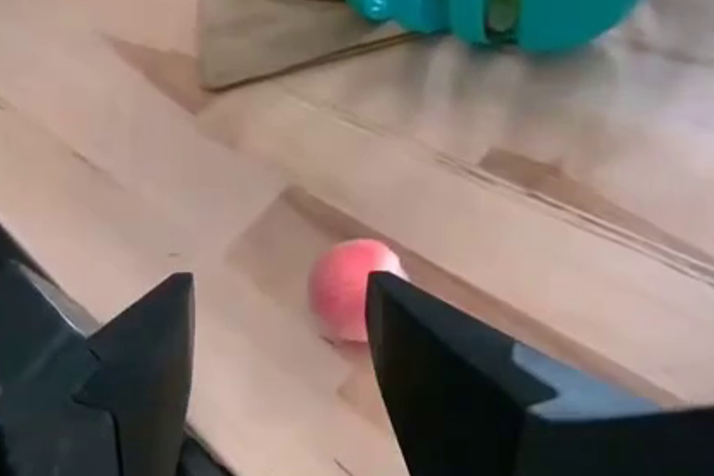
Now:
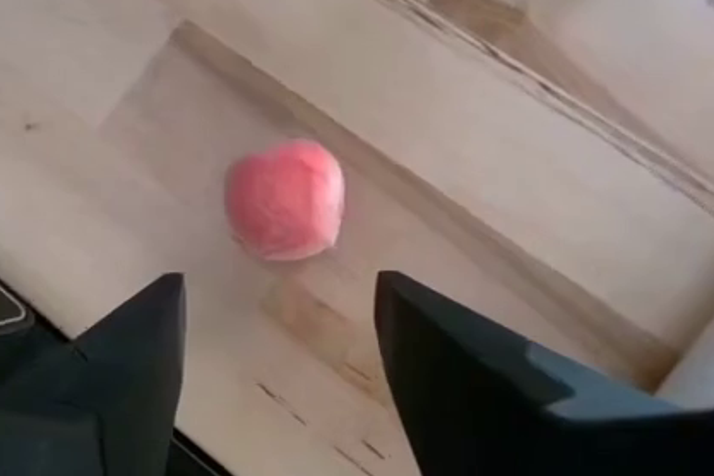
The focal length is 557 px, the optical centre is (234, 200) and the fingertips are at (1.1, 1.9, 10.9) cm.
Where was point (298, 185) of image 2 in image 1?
[359, 266]
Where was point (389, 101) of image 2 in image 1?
[447, 232]
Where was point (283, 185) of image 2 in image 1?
[347, 269]
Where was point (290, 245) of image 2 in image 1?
[354, 326]
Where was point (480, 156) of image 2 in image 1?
[531, 270]
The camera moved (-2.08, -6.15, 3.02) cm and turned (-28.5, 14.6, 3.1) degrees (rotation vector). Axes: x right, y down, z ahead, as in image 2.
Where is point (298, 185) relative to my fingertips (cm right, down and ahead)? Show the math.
Match in image 1: (359, 266)
Lens distortion: small
Corrected for the turn = (359, 266) rotated by (28.5, -14.6, -3.1) degrees = (211, -25)
Parallax in y = -25 - 185 = -210 px
Pixels from centre = -25 - 200 = -225 px
Depth = (focal length · move down - pixels from centre · move ahead) / parallax = (557 · (-6.15) - (-225) · 3.02) / (-210) = (-3425.55 - (-679.5)) / (-210) = -2746.05 / (-210) = 13.1 cm
Right of the camera = (x - centre x) · depth / focal length = (298 - 234) · 13.1 / 557 = 1.5 cm
Down from the camera = (y - centre y) · depth / focal length = (185 - 200) · 13.1 / 557 = -0.4 cm
Offset = (right, down, depth) - fingertips = (1.5, -0.4, 13.1) - (1.1, 1.9, 10.9) = (0.4, -2.3, 2.2) cm
Is that point where the fingertips would close? no
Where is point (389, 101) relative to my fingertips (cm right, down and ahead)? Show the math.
Match in image 1: (447, 232)
Lens distortion: small
Corrected for the turn = (447, 232) rotated by (28.5, -14.6, -3.1) degrees = (300, -65)
Parallax in y = -65 - 101 = -166 px
Pixels from centre = -65 - 200 = -265 px
Depth = (focal length · move down - pixels from centre · move ahead) / parallax = (557 · (-6.15) - (-265) · 3.02) / (-166) = (-3425.55 - (-800.3)) / (-166) = -2625.25 / (-166) = 15.8 cm
Right of the camera = (x - centre x) · depth / focal length = (389 - 234) · 15.8 / 557 = 4.4 cm
Down from the camera = (y - centre y) · depth / focal length = (101 - 200) · 15.8 / 557 = -2.8 cm
Offset = (right, down, depth) - fingertips = (4.4, -2.8, 15.8) - (1.1, 1.9, 10.9) = (3.3, -4.7, 4.9) cm
Is that point where the fingertips would close? no
